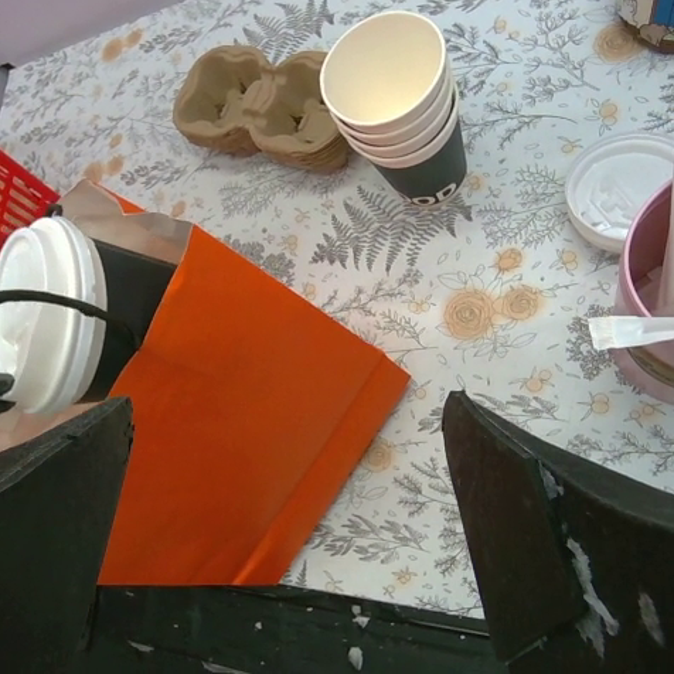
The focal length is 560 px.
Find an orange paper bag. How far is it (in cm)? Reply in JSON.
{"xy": [261, 401], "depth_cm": 33.3}
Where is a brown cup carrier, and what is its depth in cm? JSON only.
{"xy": [242, 104], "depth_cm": 55.3}
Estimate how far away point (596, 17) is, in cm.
47.7
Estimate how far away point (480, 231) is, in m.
0.478
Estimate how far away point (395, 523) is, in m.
0.451
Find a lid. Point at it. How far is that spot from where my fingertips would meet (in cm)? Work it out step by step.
Where the fingertips would meet: at (287, 412), depth ≈ 14.9 cm
Lid: at (618, 174), depth ≈ 41.9 cm
Ahead = object depth − fingertip depth = 41.9 − 14.9 = 27.0 cm
Right of the fingertips ≈ 24.9 cm
Down from the fingertips ≈ -14.5 cm
Distance = √(ahead² + right² + down²) = √(27.0² + 24.9² + (-14.5)²) = 39.5 cm
